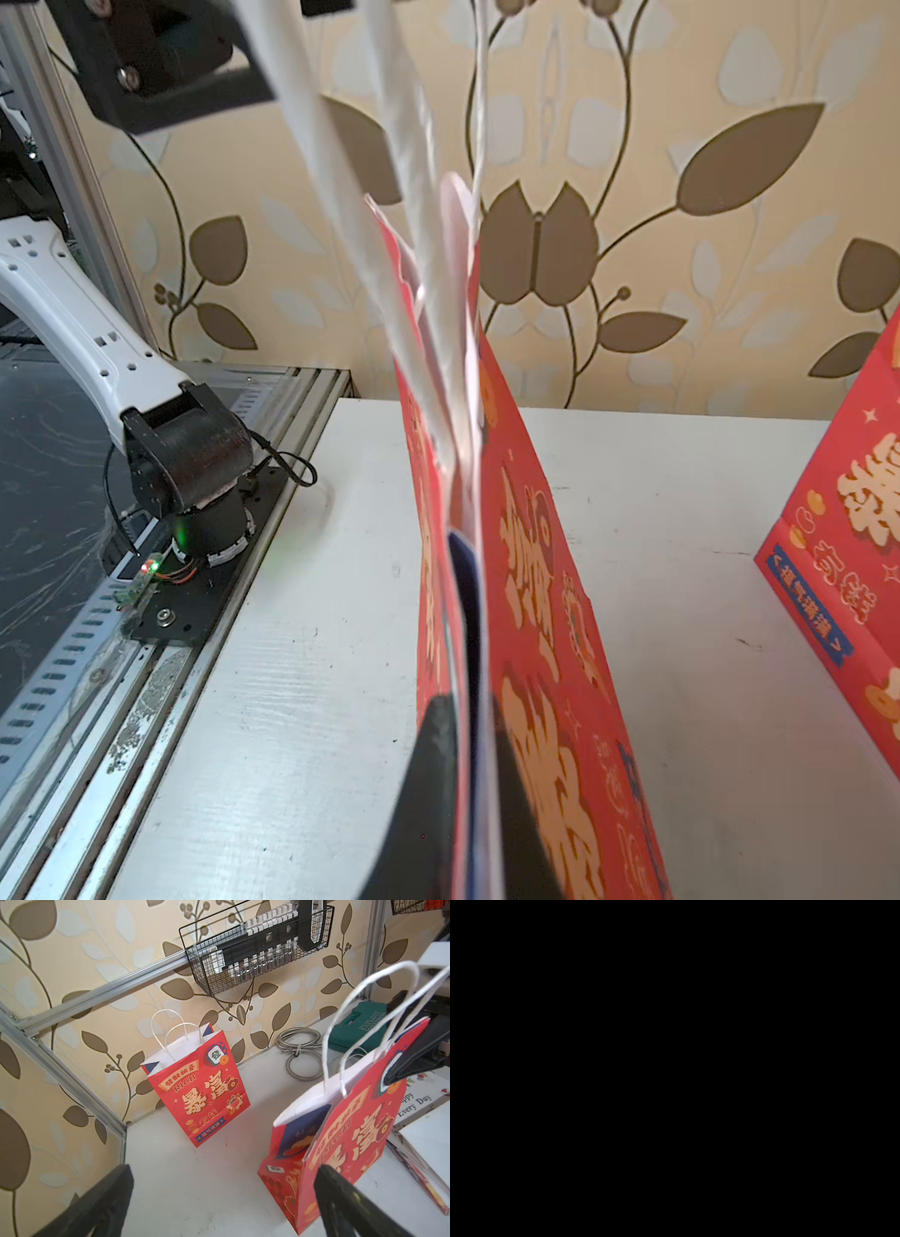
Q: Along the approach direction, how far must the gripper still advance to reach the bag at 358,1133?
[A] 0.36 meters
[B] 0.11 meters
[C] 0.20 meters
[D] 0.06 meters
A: B
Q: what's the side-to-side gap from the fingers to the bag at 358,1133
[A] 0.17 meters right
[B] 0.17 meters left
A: A
